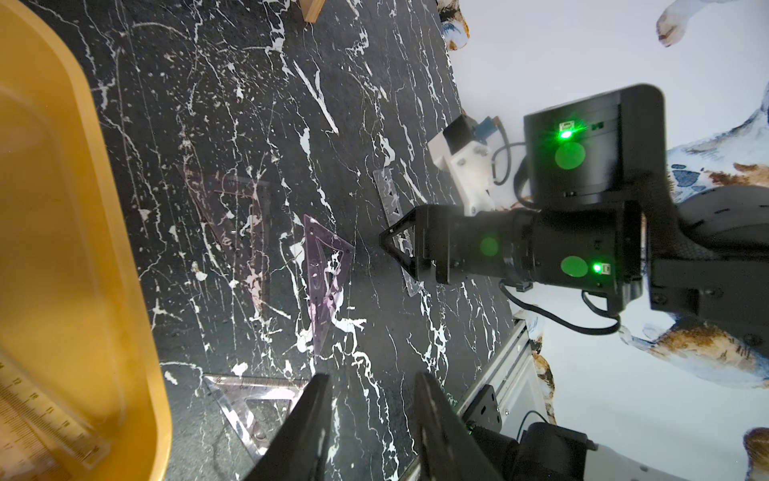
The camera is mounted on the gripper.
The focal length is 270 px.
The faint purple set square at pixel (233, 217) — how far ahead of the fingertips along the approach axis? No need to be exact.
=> roughly 141mm
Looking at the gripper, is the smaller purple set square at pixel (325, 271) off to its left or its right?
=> left
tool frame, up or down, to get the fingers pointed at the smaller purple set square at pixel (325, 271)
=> down
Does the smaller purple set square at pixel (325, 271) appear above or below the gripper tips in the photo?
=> above
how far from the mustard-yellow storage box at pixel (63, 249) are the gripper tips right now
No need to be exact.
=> roughly 194mm
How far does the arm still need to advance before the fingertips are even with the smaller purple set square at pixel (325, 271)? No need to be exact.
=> roughly 164mm
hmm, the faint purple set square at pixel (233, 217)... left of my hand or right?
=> left
